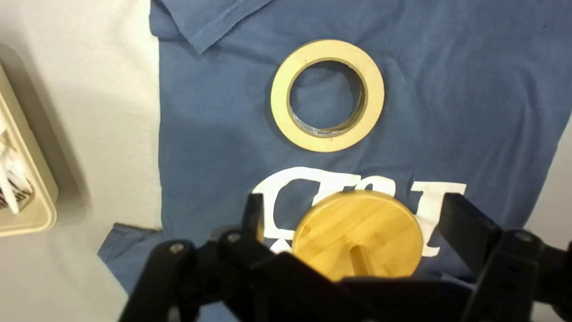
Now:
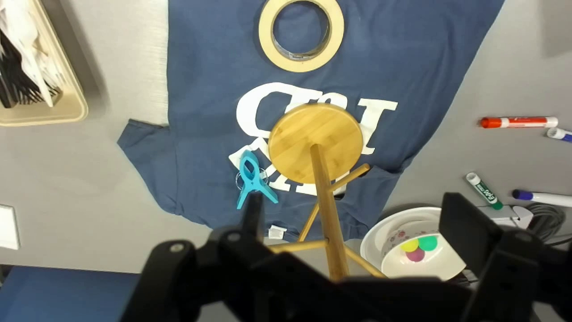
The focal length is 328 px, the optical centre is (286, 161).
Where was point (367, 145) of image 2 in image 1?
[429, 243]
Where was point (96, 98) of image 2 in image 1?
[76, 199]
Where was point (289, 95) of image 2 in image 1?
[317, 183]
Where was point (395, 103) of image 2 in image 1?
[462, 186]
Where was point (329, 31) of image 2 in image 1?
[364, 98]
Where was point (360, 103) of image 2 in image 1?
[413, 187]
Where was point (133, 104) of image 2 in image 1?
[120, 205]
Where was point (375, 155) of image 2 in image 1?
[441, 257]
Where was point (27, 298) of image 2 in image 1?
out of view
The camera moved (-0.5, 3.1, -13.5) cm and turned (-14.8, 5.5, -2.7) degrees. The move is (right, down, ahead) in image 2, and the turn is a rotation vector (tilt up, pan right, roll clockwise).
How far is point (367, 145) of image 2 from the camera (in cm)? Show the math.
Same point in image 1: (429, 243)
Lens distortion: small
Corrected for the turn = (429, 243) rotated by (14.8, -5.5, 2.7) degrees = (387, 161)
Parallax in x = 387 − 367 = 20 px
Pixels from centre = 387 − 286 = 101 px
Depth = (focal length × move right − pixels from centre × move ahead) / parallax = (328 × (-0.5) − 101 × (-13.5)) / 20 = (-164 − (-1363.5)) / 20 = 1199.5 / 20 = 60.0 cm
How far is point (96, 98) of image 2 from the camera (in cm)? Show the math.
Same point in image 1: (76, 199)
Lens distortion: small
Corrected for the turn = (76, 199) rotated by (14.8, -5.5, 2.7) degrees = (27, 102)
Parallax in x = 27 − 96 = -69 px
Pixels from centre = 27 − 286 = -259 px
Depth = (focal length × move right − pixels from centre × move ahead) / parallax = (328 × (-0.5) − (-259) × (-13.5)) / (-69) = (-164 − 3496.5) / (-69) = -3660.5 / (-69) = 53.1 cm
